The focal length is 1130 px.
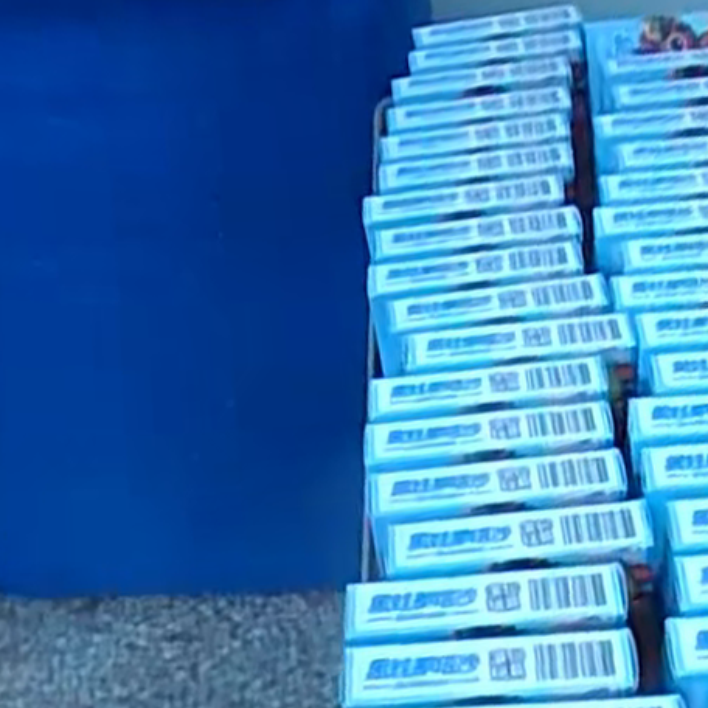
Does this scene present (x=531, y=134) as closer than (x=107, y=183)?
Yes

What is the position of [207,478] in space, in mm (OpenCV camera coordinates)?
(-157, 136, 1242)

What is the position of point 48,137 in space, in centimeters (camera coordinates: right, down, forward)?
(-23.2, -16.6, 90.9)

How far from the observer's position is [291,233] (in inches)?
39.29

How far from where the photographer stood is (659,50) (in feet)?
1.990

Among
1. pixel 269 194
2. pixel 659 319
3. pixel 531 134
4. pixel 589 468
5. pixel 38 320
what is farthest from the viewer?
pixel 38 320

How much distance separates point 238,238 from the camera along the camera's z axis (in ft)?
3.311

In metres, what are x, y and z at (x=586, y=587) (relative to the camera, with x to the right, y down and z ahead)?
(0.077, 0.077, 0.364)

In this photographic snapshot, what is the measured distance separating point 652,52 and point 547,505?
32.4 centimetres

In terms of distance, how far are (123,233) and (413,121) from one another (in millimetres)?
505

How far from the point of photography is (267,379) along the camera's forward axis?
3.780ft

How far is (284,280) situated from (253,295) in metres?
0.040

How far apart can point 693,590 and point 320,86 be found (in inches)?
21.74

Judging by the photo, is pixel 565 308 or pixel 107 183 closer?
pixel 565 308

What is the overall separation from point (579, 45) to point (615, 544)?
328mm

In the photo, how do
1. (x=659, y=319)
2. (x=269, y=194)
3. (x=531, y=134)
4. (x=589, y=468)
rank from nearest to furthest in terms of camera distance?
(x=589, y=468), (x=659, y=319), (x=531, y=134), (x=269, y=194)

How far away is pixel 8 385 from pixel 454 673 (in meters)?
0.904

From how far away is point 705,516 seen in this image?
1.231 ft

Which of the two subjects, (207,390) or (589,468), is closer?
(589,468)

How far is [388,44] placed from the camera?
78.6 cm

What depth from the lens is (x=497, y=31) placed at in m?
0.619

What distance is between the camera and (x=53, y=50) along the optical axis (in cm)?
80.8

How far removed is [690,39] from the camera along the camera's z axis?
0.610 metres
